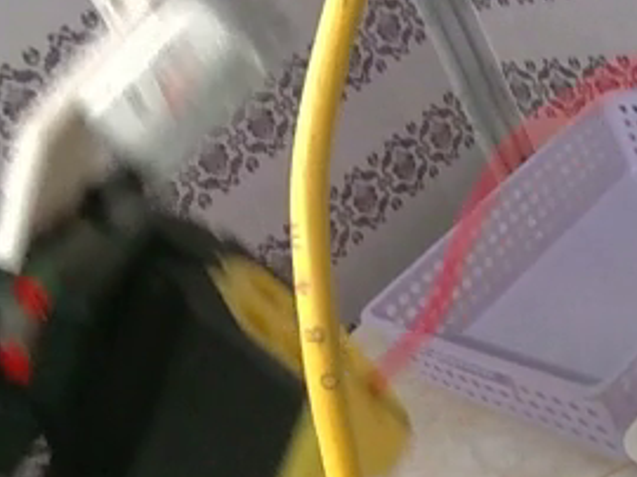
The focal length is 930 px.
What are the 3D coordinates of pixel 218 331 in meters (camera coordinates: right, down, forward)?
(-0.022, 0.020, 0.203)

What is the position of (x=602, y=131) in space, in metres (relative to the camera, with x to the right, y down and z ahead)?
(0.266, -0.100, 0.860)

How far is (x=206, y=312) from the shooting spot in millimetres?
205

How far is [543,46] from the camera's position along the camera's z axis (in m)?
0.93

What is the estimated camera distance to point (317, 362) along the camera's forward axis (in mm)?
86

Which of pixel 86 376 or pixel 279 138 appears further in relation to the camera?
pixel 279 138

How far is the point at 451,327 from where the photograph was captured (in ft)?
2.60

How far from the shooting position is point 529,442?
650mm

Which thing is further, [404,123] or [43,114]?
[404,123]

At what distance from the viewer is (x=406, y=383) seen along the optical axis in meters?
0.78

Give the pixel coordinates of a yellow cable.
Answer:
(314,145)

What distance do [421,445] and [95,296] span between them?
55.0cm

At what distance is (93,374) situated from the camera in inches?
8.25

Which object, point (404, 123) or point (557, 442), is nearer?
point (557, 442)

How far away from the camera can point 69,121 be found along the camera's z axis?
193 mm

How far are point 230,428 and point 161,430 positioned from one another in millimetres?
15

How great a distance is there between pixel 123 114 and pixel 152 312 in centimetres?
4.5

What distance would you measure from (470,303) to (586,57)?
0.28m
